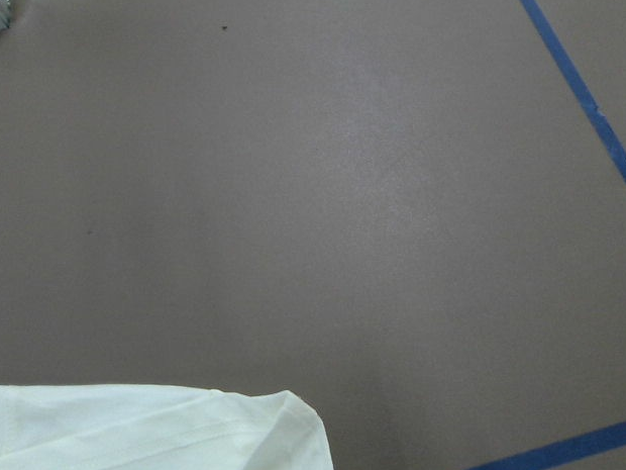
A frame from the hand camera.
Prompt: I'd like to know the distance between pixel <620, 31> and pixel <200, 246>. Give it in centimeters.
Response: 31.8 centimetres.

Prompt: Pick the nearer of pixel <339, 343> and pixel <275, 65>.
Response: Pixel <339, 343>.

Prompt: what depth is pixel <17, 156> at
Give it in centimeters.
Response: 31.8 centimetres.

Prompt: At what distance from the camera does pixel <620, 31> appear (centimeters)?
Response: 31.8 centimetres.

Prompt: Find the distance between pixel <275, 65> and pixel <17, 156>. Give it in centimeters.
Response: 18.6 centimetres.

